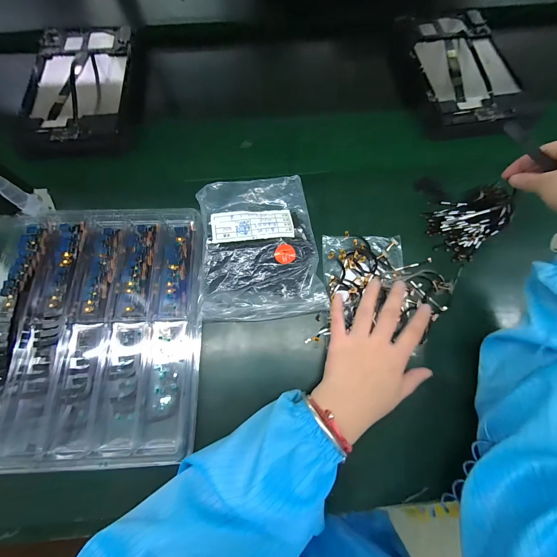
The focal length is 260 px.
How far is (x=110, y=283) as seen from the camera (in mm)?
299

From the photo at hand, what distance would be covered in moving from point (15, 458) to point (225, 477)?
0.209 metres

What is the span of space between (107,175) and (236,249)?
261 millimetres

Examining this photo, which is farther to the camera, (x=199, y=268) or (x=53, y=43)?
(x=53, y=43)

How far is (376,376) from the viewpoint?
248mm

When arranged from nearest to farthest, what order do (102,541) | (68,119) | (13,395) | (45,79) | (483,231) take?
(102,541) → (13,395) → (483,231) → (68,119) → (45,79)

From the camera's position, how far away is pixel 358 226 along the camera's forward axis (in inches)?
13.62

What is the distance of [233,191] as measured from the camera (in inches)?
13.49

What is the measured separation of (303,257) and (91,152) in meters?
0.343

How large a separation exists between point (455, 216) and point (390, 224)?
0.081 m

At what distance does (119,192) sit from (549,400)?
0.558 metres

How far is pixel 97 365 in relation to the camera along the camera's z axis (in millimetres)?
268

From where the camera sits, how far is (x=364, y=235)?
1.113 feet

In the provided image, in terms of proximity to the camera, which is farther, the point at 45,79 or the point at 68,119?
the point at 45,79

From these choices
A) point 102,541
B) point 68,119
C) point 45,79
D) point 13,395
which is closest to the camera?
point 102,541

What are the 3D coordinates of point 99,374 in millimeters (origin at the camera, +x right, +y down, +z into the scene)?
(-180, 96, 265)

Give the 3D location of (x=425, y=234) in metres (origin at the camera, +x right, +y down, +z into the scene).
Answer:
(0.188, -0.056, 0.337)

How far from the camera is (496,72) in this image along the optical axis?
0.406 m

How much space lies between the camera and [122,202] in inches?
16.87

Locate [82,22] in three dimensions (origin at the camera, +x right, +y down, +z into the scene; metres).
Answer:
(-0.721, -0.941, 0.971)

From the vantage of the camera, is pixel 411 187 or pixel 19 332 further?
pixel 411 187

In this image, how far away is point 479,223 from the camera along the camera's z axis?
333 millimetres
